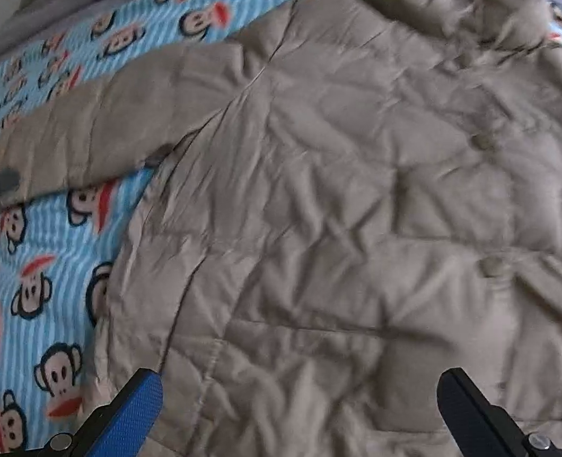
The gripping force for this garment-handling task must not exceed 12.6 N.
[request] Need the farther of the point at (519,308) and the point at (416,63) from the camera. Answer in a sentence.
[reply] The point at (416,63) sits farther back.
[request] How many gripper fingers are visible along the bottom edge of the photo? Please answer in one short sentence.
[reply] Two gripper fingers are visible.
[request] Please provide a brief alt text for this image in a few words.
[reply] Greyish-brown quilted jacket on patterned blue fabric
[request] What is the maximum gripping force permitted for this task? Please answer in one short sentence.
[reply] The maximum permitted gripping force is 12.6 N.
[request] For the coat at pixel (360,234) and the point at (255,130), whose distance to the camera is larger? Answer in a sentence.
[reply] The point at (255,130) lies farther out.
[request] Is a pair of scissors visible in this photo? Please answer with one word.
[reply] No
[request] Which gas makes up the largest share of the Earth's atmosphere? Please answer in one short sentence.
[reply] Nitrogen makes up the largest share of the Earth's atmosphere.
